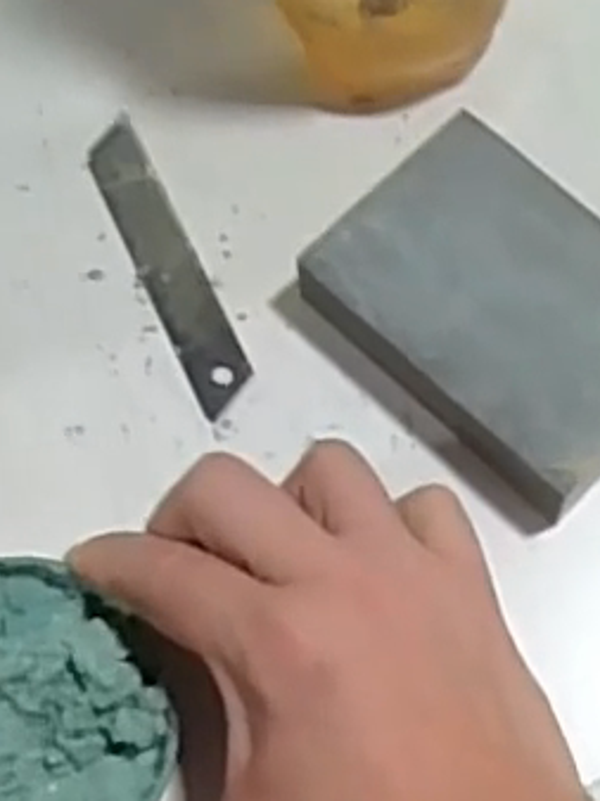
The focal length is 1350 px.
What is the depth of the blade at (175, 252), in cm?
39.1
